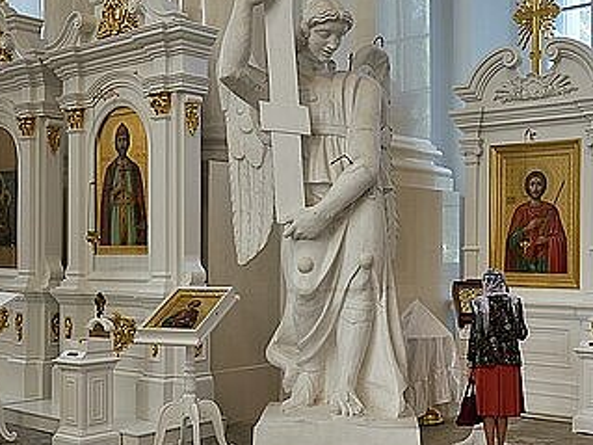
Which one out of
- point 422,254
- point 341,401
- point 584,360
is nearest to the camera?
point 341,401

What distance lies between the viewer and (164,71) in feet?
25.0

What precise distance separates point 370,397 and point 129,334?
236 centimetres

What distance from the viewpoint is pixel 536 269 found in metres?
8.46

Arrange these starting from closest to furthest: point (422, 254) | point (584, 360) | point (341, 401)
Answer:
point (341, 401)
point (584, 360)
point (422, 254)

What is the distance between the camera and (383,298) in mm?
6379

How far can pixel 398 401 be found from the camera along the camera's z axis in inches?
246

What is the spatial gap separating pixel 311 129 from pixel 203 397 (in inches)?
95.7

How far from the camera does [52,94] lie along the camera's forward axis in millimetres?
9079

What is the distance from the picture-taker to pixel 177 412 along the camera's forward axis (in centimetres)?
706

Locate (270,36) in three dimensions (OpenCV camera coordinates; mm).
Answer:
(-164, -1190, 6337)

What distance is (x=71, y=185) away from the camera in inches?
335

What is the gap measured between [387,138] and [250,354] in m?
2.54

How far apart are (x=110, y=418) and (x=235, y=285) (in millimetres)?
1627

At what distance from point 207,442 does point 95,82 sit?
10.3 feet

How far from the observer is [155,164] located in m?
7.73

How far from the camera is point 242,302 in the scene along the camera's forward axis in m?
8.28

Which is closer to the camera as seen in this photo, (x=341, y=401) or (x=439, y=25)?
(x=341, y=401)

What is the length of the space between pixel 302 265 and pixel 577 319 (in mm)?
3029

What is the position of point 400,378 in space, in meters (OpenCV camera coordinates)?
(0.66, 1.00, 6.27)

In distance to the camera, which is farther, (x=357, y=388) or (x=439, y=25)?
(x=439, y=25)

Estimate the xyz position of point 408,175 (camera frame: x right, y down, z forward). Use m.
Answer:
(1.07, -0.45, 9.41)

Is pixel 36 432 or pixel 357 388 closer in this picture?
pixel 357 388
